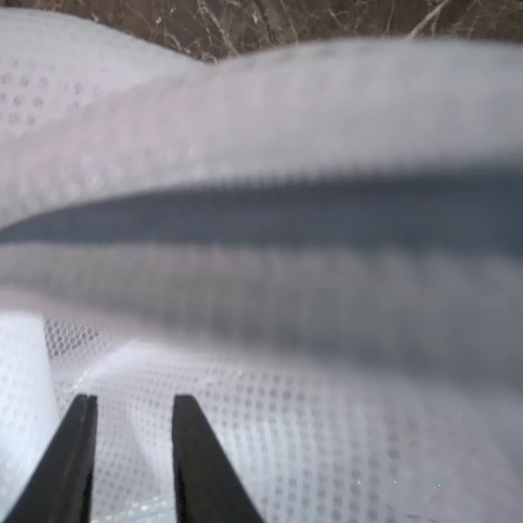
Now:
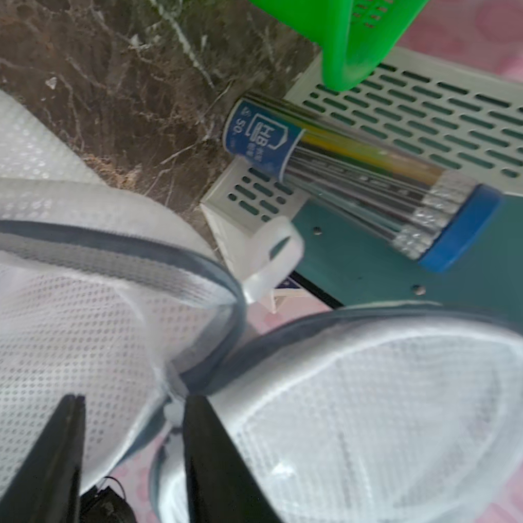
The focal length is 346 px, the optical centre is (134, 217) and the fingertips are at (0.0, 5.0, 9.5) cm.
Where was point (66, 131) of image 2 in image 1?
[211, 54]
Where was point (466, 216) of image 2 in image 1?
out of view
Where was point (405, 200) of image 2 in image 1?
out of view
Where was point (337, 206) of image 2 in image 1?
out of view
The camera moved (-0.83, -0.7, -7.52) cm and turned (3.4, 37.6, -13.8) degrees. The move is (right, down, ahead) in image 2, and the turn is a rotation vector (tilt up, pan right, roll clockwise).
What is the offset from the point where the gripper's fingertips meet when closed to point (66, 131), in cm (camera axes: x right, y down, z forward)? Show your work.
In image 1: (211, 54)
Lens distortion: small
With the camera's turn undone = (211, 54) rotated by (-3.4, -37.6, 13.8) degrees = (13, 68)
Shift in y = 68 - 131 = -63 px
Pixels from centre = 68 - 217 = -149 px
Depth = (focal length * move down - pixels from centre * move ahead) / shift = (346 * (-0.7) - (-149) * (-7.52)) / (-63) = (-242.2 - 1120.48) / (-63) = -1362.68 / (-63) = 21.6 cm
Right of the camera ≈ -4.2 cm
Down from the camera ≈ -5.0 cm
Offset = (right, down, depth) - fingertips = (-4.2, -5.0, 21.6) - (0.0, 5.0, 9.5) = (-4.2, -10.0, 12.1) cm
Would the fingertips close on that exact spot? no
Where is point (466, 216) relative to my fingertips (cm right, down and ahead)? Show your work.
In image 1: out of view, so can't triangulate
Depth by eye ≈ 23.4 cm
Right of the camera ≈ 22.6 cm
Down from the camera ≈ -0.1 cm
Offset = (right, down, depth) - fingertips = (22.6, -0.1, 23.4) - (0.0, 5.0, 9.5) = (22.6, -5.1, 13.9) cm
Would the fingertips close on that exact spot? no
